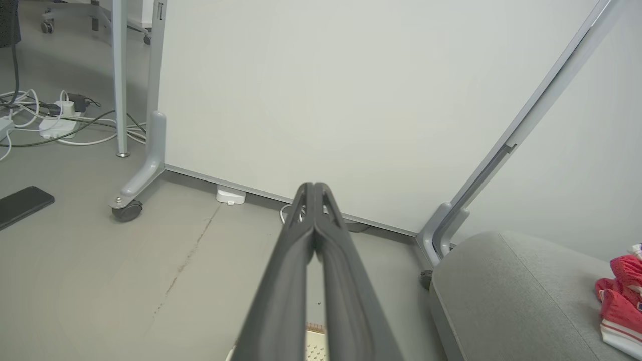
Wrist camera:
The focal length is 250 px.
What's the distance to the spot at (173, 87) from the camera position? 64.6 cm.
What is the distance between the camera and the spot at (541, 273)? 47.3 cm.
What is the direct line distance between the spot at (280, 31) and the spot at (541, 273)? 77.7 cm.
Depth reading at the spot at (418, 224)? 91.2 cm.
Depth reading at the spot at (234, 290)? 59.3 cm.
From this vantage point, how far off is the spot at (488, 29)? 58.6 cm.
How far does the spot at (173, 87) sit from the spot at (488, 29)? 82.0 cm.
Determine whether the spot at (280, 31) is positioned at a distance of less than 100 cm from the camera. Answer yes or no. Yes.
